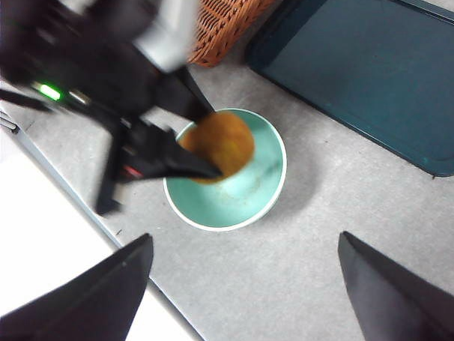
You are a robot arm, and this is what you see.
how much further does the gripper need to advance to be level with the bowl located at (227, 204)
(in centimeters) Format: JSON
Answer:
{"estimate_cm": 21.2}
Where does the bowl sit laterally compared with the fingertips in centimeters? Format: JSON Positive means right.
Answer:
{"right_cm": -2.0}
